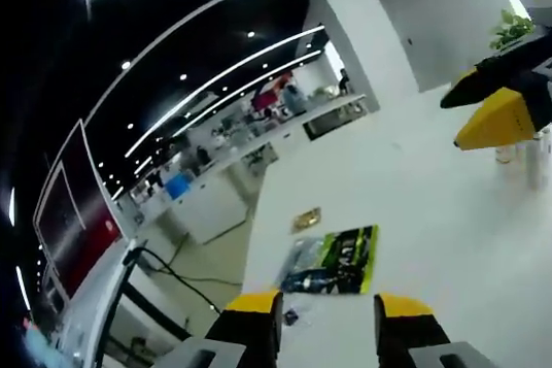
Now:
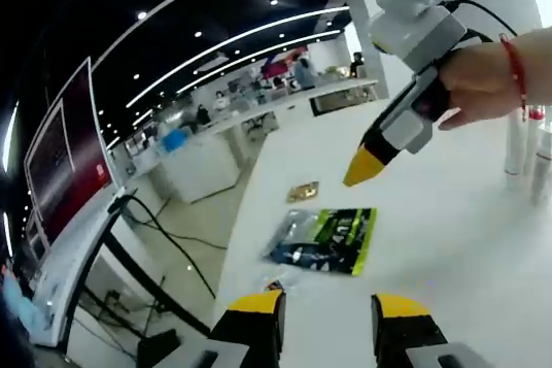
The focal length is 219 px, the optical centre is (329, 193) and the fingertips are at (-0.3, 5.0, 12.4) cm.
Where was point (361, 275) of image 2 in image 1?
[369, 292]
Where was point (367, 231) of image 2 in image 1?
[370, 249]
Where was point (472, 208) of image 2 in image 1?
[469, 209]
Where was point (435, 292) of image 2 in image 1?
[440, 302]
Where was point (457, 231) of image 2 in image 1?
[457, 234]
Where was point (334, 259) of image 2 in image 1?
[342, 281]
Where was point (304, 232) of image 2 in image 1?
[311, 259]
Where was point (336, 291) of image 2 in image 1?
[345, 311]
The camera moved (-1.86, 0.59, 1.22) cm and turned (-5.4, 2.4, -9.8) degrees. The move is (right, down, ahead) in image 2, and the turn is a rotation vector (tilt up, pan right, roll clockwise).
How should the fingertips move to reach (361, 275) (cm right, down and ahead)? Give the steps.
Same point in image 1: (369, 292)
Lens distortion: small
With the camera's turn undone = (369, 292) rotated by (5.4, -2.4, 9.8) degrees = (343, 272)
Parallax in x = 343 - 361 = -18 px
Pixels from centre = 343 - 329 = 14 px
Depth = (focal length * move right - pixels from centre * move ahead) / parallax = (219 * (-1.86) - 14 * 1.22) / (-18) = (-407.34 - 17.08) / (-18) = -424.42 / (-18) = 23.6 cm
Right of the camera ~ 3.7 cm
Down from the camera ~ 9.4 cm
From the fingertips = (right, down, depth) - fingertips = (3.7, 9.4, 23.6) - (-0.3, 5.0, 12.4) = (4.0, 4.4, 11.2) cm
Would closing now pinch that exact spot? no
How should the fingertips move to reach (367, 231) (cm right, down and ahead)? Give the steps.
Same point in image 1: (370, 249)
Lens distortion: small
With the camera's turn undone = (370, 249) rotated by (5.4, -2.4, 9.8) degrees = (352, 232)
Parallax in x = 352 - 367 = -15 px
Pixels from centre = 352 - 329 = 23 px
Depth = (focal length * move right - pixels from centre * move ahead) / parallax = (219 * (-1.86) - 23 * 1.22) / (-15) = (-407.34 - 28.06) / (-15) = -435.4 / (-15) = 29.0 cm
Right of the camera = (x - centre x) * depth / focal length = (367 - 329) * 29.0 / 219 = 5.0 cm
Down from the camera = (y - centre y) * depth / focal length = (231 - 193) * 29.0 / 219 = 5.0 cm
From the fingertips = (right, down, depth) - fingertips = (5.0, 5.0, 29.0) - (-0.3, 5.0, 12.4) = (5.3, 0.0, 16.6) cm
Would closing now pinch that exact spot? no
